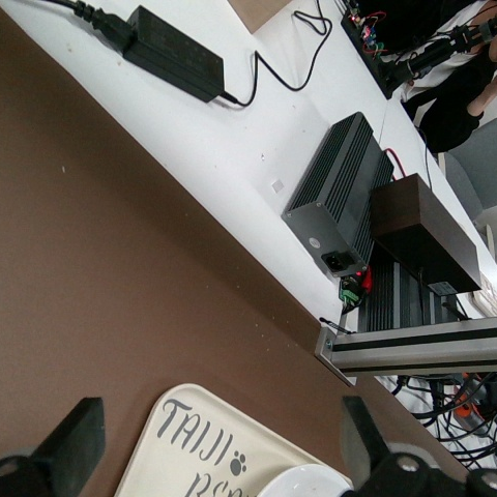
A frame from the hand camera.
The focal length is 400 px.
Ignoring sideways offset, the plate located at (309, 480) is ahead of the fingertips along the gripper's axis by 19.4 centimeters.
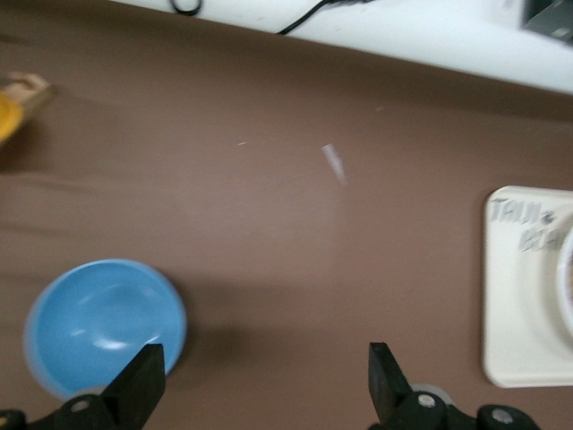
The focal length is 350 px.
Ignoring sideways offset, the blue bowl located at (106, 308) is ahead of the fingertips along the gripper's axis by 18.9 centimeters.
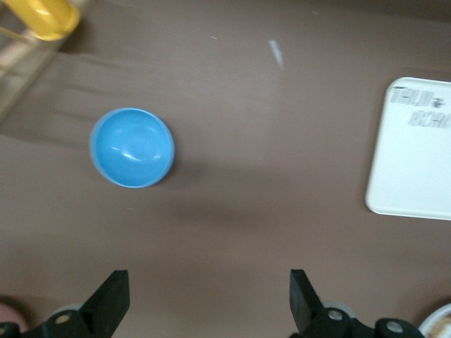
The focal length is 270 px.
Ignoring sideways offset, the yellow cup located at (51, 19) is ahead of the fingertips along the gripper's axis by 23.4 centimeters.
